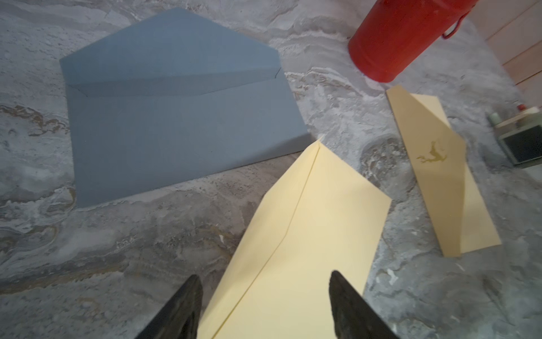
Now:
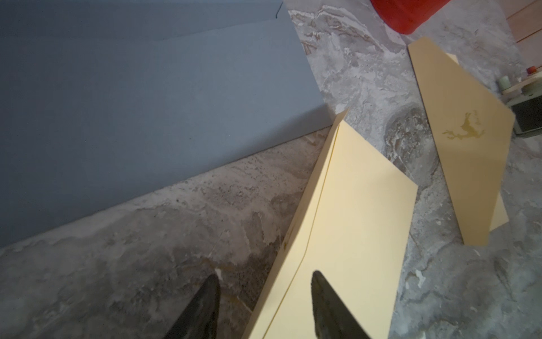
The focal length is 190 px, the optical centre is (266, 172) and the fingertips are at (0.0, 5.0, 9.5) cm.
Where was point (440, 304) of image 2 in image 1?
[413, 304]
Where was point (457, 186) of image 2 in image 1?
[432, 202]
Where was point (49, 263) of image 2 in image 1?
[128, 213]
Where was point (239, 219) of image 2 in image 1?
[238, 204]
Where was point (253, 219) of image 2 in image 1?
[248, 206]
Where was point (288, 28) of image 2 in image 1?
[283, 84]
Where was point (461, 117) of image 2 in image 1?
[429, 145]
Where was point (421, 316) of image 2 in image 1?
[391, 310]
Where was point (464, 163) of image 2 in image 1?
[436, 183]
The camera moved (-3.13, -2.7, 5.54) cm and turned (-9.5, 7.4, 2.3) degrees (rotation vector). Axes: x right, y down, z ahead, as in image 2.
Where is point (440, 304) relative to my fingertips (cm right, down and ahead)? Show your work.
Match in image 1: (413, 304)
Lens distortion: small
Corrected for the turn = (413, 304) rotated by (9.5, -7.4, -2.3) degrees = (371, 249)
Parallax in x = 371 − 440 = -69 px
Pixels from centre = 371 − 266 = 105 px
Depth = (focal length × move right − pixels from centre × move ahead) / parallax = (190 × (-3.13) − 105 × 5.54) / (-69) = (-594.7 − 581.7) / (-69) = -1176.4 / (-69) = 17.0 cm
Right of the camera ≈ 15.6 cm
Down from the camera ≈ 11.0 cm
Offset = (right, down, depth) − fingertips = (15.6, 11.0, 17.0) − (0.0, 5.0, 9.5) = (15.6, 6.0, 7.5) cm
Between the fingers? no
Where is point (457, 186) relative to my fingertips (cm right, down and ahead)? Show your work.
Match in image 1: (432, 202)
Lens distortion: small
Corrected for the turn = (432, 202) rotated by (9.5, -7.4, -2.3) degrees = (392, 163)
Parallax in x = 392 − 457 = -65 px
Pixels from centre = 392 − 266 = 126 px
Depth = (focal length × move right − pixels from centre × move ahead) / parallax = (190 × (-3.13) − 126 × 5.54) / (-65) = (-594.7 − 698.04) / (-65) = -1292.74 / (-65) = 19.9 cm
Right of the camera ≈ 20.0 cm
Down from the camera ≈ 1.2 cm
Offset = (right, down, depth) − fingertips = (20.0, 1.2, 19.9) − (0.0, 5.0, 9.5) = (20.0, -3.8, 10.4) cm
Between the fingers? no
